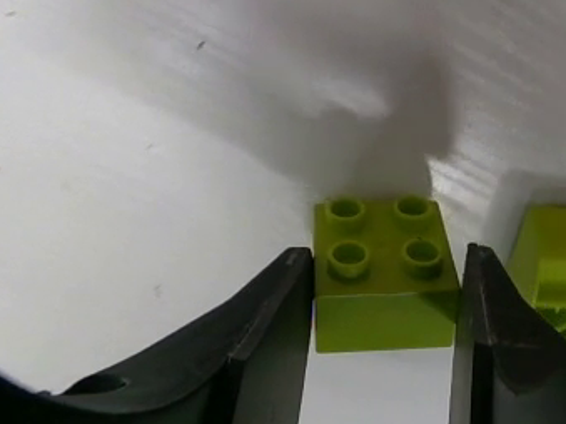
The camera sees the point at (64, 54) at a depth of 14.6 cm.
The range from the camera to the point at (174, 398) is 7.2 cm.
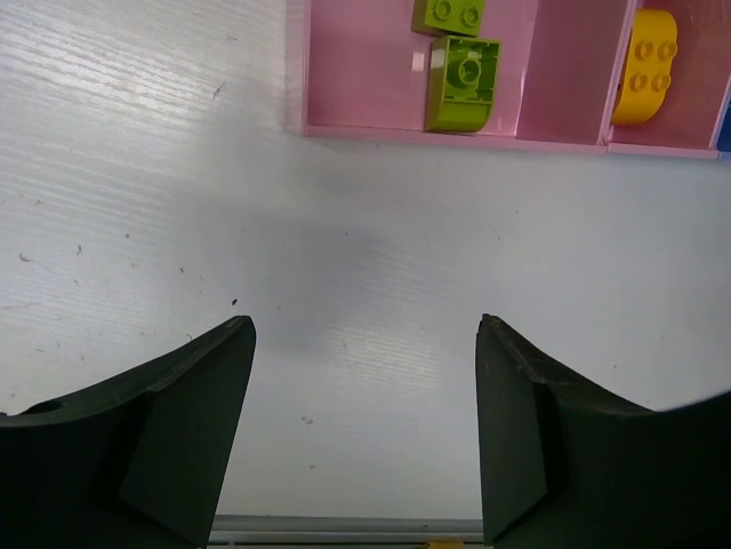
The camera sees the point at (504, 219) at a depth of 30.0 cm.
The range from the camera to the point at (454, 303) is 30.9 cm.
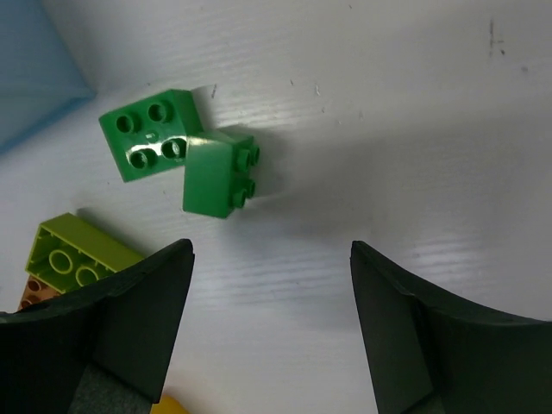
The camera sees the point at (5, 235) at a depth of 19.8 cm.
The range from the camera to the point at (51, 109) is 15.8 cm.
